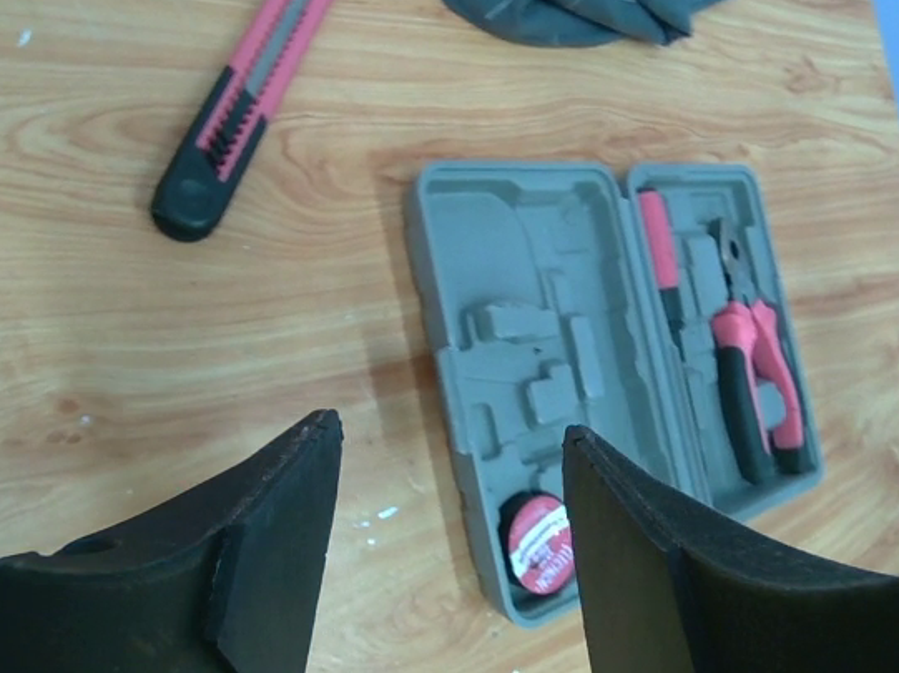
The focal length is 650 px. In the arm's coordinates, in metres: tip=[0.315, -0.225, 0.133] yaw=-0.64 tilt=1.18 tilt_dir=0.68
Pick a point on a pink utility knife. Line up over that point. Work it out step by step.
Pink utility knife: pixel (196, 188)
Where the gripper would land: (289, 462)
Gap right in the picture ≈ -0.049 m
Gap up in the picture ≈ 0.092 m
Picture right, in the arm's axes = (cos(yaw), sin(yaw)) = (cos(-0.64), sin(-0.64)) = (0.802, -0.597)
Picture up, in the arm's axes = (-sin(yaw), cos(yaw)) = (0.597, 0.802)
Move = gap right × picture right + gap up × picture up = -0.049 × (0.802, -0.597) + 0.092 × (0.597, 0.802) = (0.016, 0.103) m
Target = tip + move = (0.315, -0.225) + (0.016, 0.103) = (0.331, -0.122) m
Length of the move = √(0.016² + 0.103²) = 0.104 m
Lined up before moving (within 0.02 m)? 0.104 ≥ 0.02, so no
